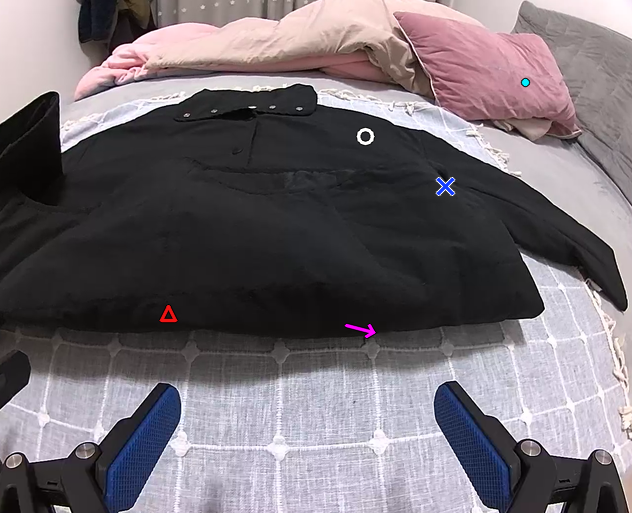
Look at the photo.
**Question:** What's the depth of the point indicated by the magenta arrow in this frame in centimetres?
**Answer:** 22.2

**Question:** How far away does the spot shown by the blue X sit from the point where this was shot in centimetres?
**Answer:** 27.4

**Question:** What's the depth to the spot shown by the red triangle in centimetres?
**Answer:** 19.3

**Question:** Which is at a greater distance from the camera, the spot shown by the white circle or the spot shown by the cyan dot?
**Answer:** spot shown by the cyan dot

